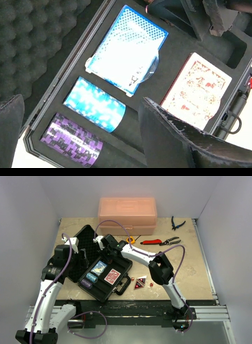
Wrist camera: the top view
* **claw tip to the open case near (173, 62) distance:** 8 inches.
